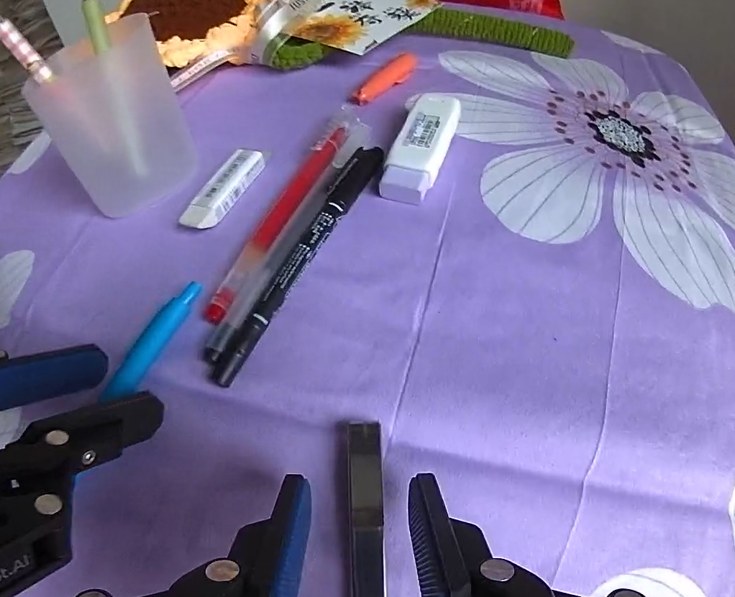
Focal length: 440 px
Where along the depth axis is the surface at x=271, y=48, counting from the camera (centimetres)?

26.8

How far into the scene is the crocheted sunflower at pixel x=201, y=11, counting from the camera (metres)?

0.289

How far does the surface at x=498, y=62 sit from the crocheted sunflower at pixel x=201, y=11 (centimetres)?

23.2

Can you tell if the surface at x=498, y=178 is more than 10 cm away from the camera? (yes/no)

Yes.

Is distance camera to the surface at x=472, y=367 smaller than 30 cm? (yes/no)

Yes.

